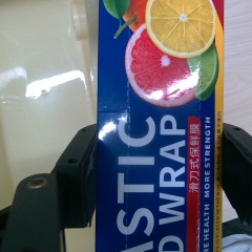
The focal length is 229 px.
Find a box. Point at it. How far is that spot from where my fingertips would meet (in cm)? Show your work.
Where the fingertips would meet: at (155, 141), depth ≈ 11.4 cm
Box: at (159, 157), depth ≈ 8.9 cm
Forward = object depth - fingertip depth = 8.9 - 11.4 = -2.5 cm
Right of the fingertips ≈ -0.1 cm
Down from the fingertips ≈ 0.5 cm
Straight-line distance = √(forward² + right² + down²) = √((-2.5)² + (-0.1)² + 0.5²) = 2.6 cm
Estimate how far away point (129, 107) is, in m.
0.089
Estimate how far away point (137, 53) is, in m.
0.089
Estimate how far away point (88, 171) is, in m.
0.077
